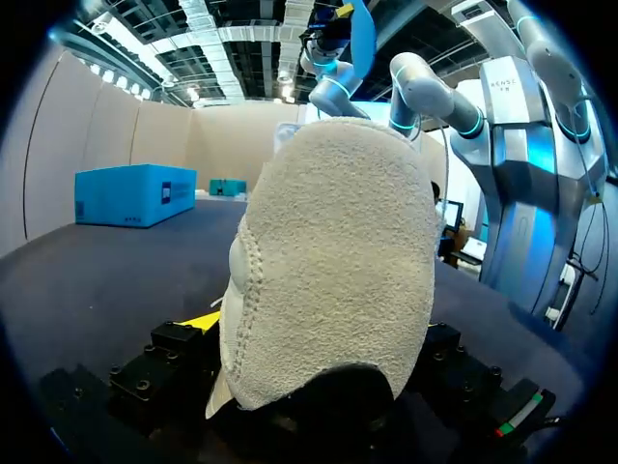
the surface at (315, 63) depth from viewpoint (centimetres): 42.8
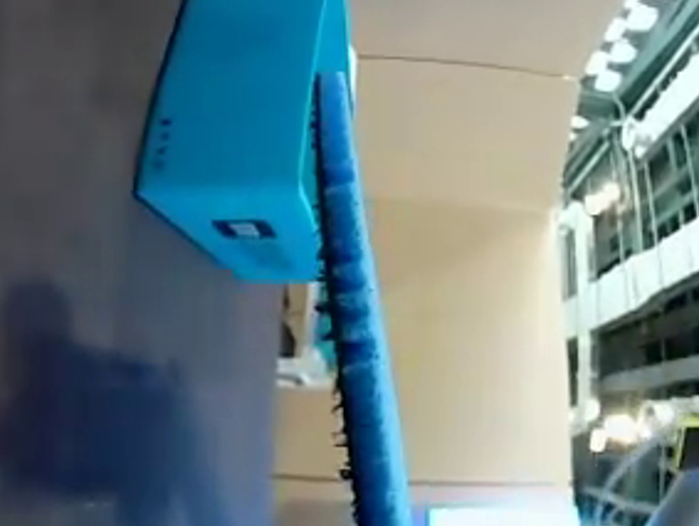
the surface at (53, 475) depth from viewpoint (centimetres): 28.0
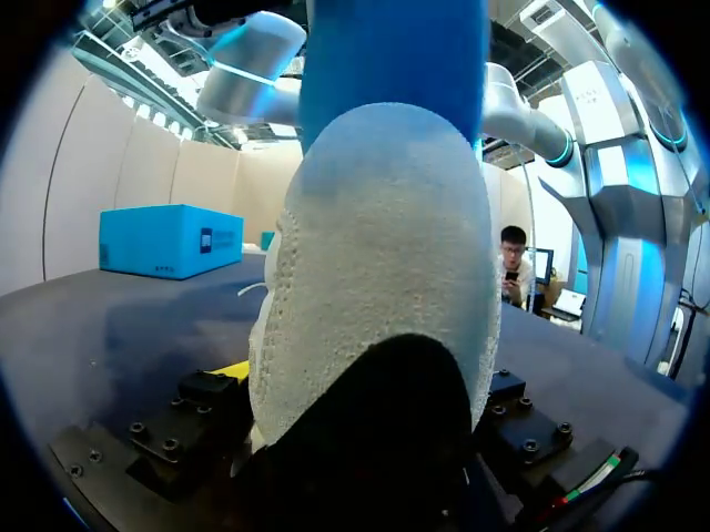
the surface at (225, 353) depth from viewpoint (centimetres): 15.7
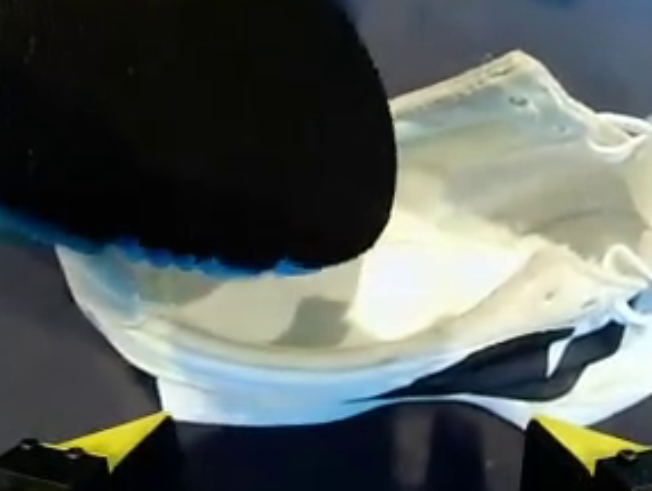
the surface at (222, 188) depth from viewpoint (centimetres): 6.3
